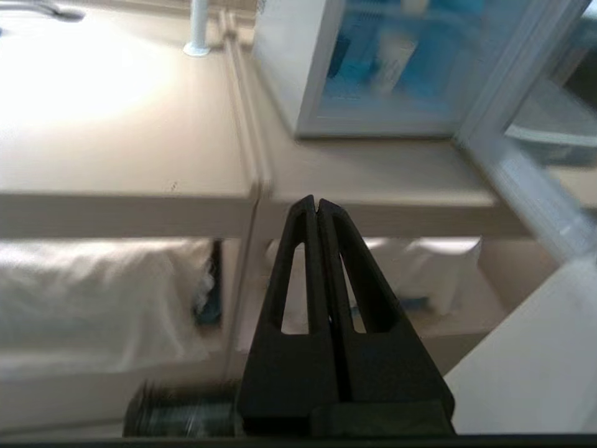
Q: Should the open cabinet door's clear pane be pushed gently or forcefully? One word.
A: Gently
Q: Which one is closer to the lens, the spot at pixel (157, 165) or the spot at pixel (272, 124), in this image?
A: the spot at pixel (157, 165)
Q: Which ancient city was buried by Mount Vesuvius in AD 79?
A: Pompeii was buried when Mount Vesuvius erupted in AD 79.
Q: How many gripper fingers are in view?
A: Two fingers.
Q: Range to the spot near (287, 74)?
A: 0.709 m
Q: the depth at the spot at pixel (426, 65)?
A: 0.869 m
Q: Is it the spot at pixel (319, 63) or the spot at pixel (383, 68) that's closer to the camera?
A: the spot at pixel (319, 63)
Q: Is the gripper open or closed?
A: It's closed.
